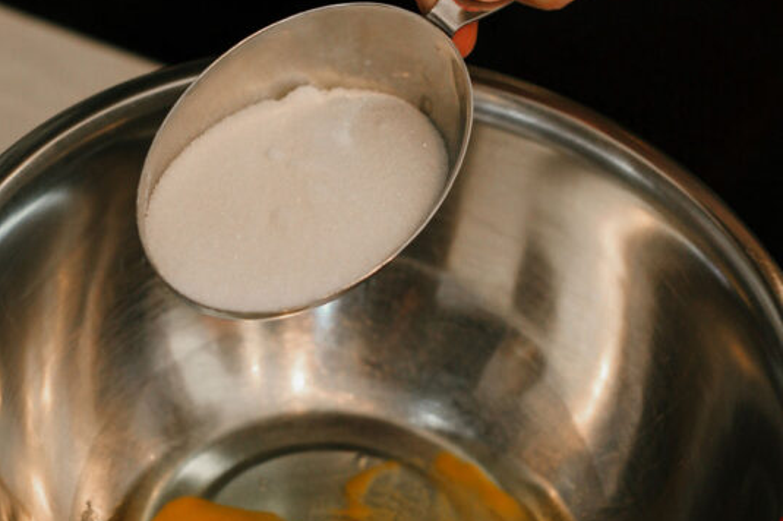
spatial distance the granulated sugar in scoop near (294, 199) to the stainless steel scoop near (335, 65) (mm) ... 44
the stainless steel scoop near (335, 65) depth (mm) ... 598
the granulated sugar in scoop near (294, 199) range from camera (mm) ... 578
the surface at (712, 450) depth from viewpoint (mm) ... 567
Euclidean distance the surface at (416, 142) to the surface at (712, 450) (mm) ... 113
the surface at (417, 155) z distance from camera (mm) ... 584
